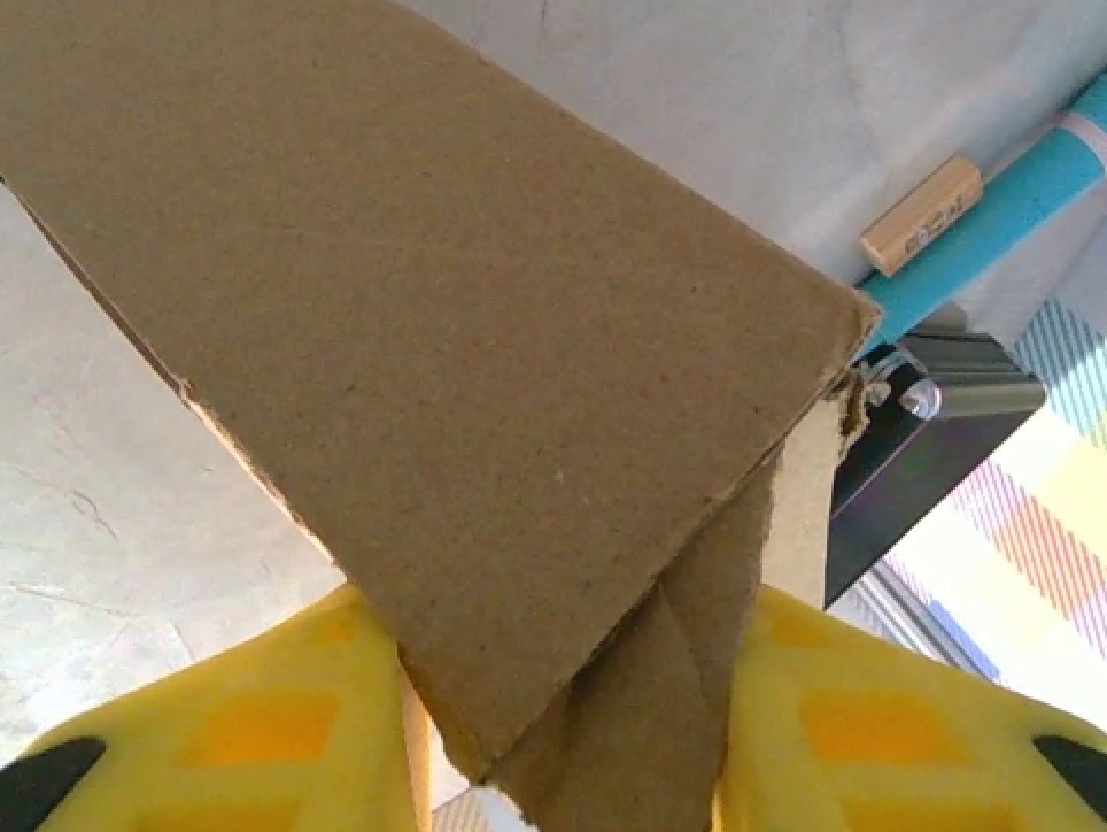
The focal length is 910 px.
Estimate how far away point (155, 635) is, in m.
0.34
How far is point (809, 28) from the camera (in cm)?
30.0
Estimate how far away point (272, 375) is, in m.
0.09
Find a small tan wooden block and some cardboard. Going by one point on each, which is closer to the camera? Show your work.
Small tan wooden block: at (924, 214), depth ≈ 42.1 cm
Cardboard: at (501, 359), depth ≈ 8.8 cm
Comparison: 8.8 < 42.1
Closer to the camera: cardboard
